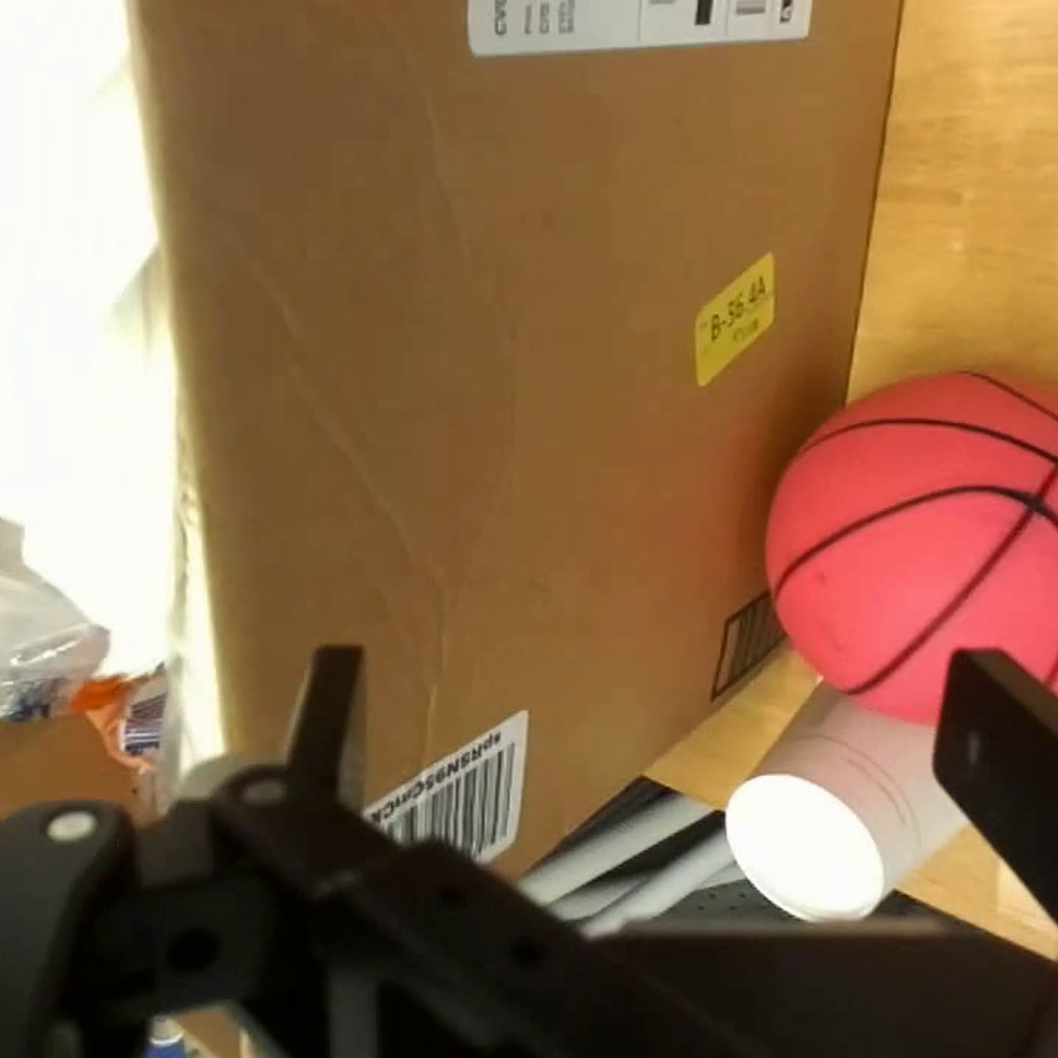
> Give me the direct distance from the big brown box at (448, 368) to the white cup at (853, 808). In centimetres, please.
22.1
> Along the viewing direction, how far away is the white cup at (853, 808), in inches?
14.5
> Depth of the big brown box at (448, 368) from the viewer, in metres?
0.257
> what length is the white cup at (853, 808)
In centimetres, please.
8.5
